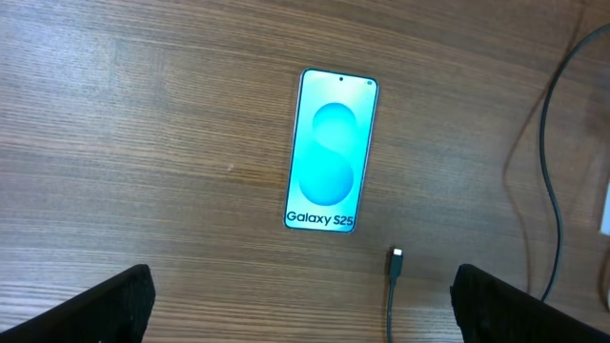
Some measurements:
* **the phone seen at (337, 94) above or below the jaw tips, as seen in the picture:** above
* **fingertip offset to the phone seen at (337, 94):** 2.9 centimeters right, 1.4 centimeters up and 20.5 centimeters forward
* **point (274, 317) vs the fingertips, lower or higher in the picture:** lower
